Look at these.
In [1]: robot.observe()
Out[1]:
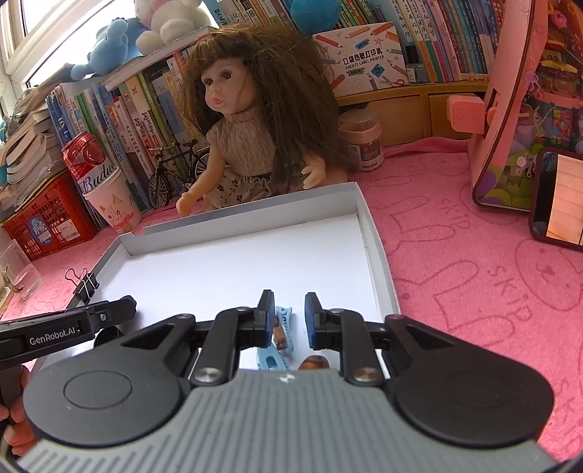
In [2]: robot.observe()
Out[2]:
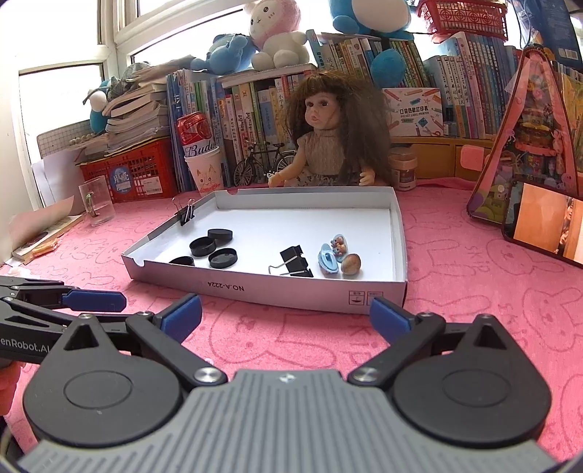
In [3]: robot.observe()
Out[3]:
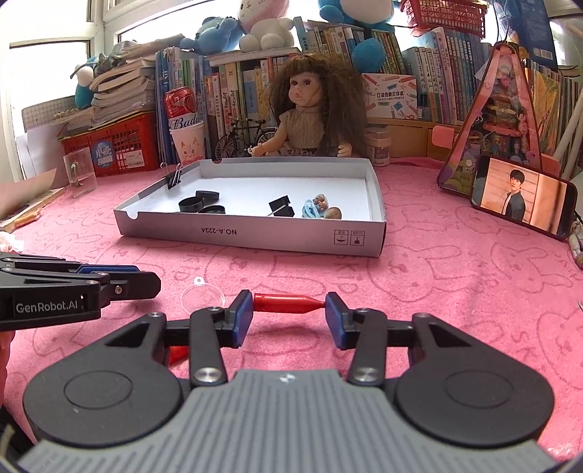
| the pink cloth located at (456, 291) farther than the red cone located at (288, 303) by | 4 cm |
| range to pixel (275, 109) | 51 cm |
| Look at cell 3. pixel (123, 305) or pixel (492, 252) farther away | pixel (492, 252) |
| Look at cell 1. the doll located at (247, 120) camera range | 28 cm |
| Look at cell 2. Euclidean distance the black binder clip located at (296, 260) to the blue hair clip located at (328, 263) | 4 cm |
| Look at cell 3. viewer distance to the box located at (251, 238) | 25 cm |
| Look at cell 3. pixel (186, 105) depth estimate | 50 cm |
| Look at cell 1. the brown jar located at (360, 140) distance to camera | 31 cm |
